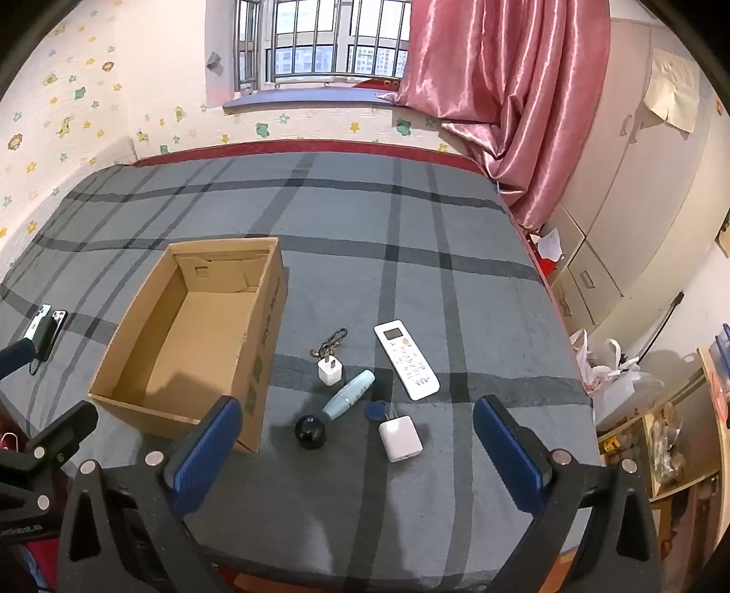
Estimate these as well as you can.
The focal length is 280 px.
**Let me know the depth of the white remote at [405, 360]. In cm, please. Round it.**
40 centimeters

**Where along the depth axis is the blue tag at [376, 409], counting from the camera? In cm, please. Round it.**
36 centimeters

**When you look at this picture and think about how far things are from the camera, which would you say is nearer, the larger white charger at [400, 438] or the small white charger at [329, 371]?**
The larger white charger

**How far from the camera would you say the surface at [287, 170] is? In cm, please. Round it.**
81 centimeters

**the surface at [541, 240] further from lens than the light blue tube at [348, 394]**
Yep

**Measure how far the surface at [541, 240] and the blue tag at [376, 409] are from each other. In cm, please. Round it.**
145 centimeters

